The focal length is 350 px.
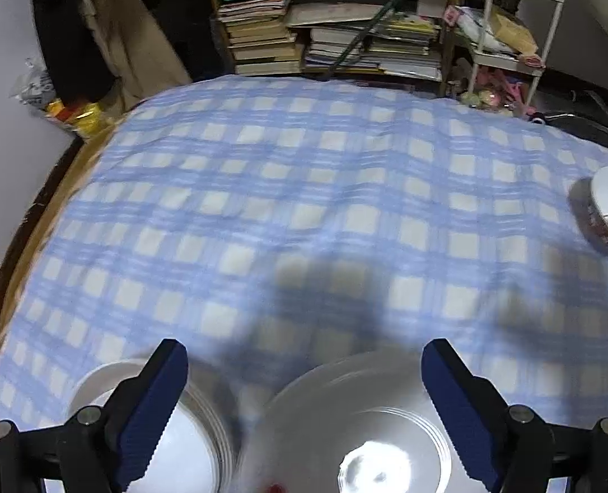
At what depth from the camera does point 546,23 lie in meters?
0.832

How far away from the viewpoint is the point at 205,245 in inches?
12.40

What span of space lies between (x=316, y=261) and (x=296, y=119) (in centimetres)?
19.6

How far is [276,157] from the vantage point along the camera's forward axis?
370 millimetres

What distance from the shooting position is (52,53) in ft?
2.159

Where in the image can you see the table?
[310, 200]

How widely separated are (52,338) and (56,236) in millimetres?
149

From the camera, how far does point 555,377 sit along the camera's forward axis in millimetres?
224

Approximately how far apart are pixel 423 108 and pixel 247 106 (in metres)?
0.225

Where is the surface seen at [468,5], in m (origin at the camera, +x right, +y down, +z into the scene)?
(0.460, -0.679, 0.715)

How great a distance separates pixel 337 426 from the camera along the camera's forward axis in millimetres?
227

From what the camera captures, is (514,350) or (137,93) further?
(137,93)

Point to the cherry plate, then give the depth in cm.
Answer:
[361, 474], 21.0 cm

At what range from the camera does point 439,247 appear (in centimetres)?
29.5

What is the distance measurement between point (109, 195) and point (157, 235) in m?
0.119

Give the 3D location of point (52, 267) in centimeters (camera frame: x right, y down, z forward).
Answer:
(-31.2, 2.5, 34.5)

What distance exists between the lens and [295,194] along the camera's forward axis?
33.8cm

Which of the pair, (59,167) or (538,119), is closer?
(538,119)

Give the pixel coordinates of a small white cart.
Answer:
[518, 27]

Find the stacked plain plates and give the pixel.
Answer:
[176,469]

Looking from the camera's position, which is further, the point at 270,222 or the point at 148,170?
the point at 148,170
